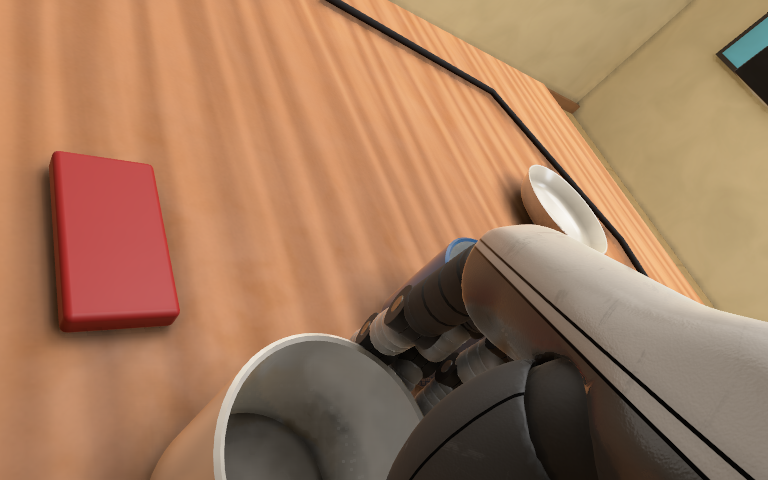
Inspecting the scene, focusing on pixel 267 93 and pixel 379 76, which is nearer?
pixel 267 93

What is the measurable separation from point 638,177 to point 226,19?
4517 millimetres

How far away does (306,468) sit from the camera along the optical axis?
0.29 m

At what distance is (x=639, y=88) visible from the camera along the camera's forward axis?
4352 mm

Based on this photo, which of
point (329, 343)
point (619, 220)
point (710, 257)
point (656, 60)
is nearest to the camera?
point (329, 343)

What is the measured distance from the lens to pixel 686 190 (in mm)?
4038

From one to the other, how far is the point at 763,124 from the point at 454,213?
425.5 centimetres

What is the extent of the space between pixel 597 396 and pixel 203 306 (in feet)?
0.92

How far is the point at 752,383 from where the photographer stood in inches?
2.84

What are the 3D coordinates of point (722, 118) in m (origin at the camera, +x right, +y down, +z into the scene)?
(2.721, -0.977, 3.878)

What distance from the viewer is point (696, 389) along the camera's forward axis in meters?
0.08

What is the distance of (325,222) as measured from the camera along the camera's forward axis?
1.455 feet

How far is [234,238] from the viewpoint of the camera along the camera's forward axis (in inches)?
14.51

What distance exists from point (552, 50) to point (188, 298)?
14.008 ft

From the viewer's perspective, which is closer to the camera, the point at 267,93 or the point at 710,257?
the point at 267,93

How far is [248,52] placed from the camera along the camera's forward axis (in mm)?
530

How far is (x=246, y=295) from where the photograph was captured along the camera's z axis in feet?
1.13

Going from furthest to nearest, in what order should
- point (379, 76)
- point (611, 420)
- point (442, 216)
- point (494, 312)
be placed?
point (379, 76) > point (442, 216) > point (494, 312) > point (611, 420)

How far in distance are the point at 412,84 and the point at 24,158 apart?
56.7 centimetres

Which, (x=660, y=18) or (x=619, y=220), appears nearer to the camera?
(x=619, y=220)

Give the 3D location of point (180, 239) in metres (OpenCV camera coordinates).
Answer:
(-0.143, 0.000, 0.339)

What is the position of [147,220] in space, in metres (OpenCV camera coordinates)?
(-0.152, -0.013, 0.311)

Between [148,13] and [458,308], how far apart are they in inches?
17.64
